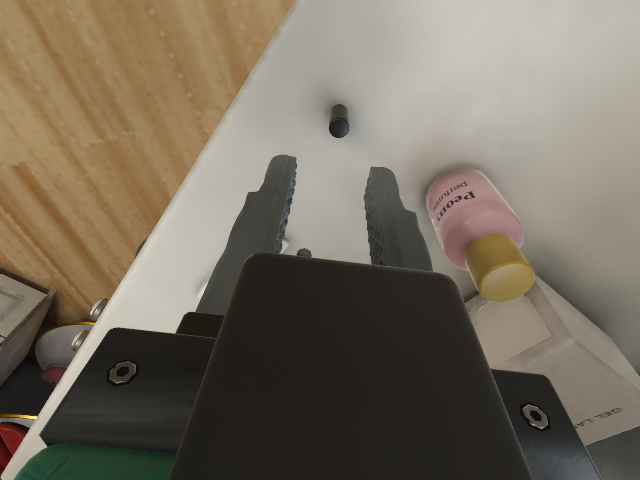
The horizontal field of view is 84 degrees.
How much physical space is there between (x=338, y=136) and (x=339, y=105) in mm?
30

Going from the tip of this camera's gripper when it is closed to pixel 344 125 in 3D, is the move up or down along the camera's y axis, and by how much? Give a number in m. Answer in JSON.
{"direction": "up", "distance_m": 0.040}

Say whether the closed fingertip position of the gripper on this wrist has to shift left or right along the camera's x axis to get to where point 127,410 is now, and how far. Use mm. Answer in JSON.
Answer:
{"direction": "left", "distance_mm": 33}

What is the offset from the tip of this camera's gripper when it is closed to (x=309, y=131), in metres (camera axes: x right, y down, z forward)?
(-0.013, -0.047, 0.084)

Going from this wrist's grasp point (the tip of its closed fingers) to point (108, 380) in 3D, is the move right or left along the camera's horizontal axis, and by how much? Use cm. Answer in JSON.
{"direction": "left", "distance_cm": 3.8}

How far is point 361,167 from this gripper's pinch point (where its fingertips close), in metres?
0.103

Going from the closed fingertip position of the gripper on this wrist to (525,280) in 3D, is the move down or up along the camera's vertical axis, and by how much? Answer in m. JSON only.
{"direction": "down", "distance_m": 0.050}

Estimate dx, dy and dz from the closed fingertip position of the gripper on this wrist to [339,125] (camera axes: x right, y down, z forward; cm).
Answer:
(0.6, -4.0, 4.9)

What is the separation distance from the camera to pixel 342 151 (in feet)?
0.843

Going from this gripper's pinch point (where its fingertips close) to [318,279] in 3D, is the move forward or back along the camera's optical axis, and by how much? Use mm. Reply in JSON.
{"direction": "back", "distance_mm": 119}

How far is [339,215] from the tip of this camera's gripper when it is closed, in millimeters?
123

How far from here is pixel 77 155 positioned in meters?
1.117

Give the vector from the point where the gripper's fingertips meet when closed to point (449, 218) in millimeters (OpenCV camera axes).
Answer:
(76, 15, 58)

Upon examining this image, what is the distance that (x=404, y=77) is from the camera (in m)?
0.227

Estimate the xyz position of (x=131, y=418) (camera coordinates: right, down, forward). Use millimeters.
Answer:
(-27, 26, 51)

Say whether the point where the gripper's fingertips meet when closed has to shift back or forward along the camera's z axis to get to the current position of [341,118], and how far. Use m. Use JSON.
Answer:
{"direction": "forward", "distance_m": 0.047}

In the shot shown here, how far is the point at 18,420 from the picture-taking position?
1.134m

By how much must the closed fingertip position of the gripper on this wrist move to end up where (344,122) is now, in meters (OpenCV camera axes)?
(0.009, -0.041, 0.048)

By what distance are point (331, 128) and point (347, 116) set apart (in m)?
0.016
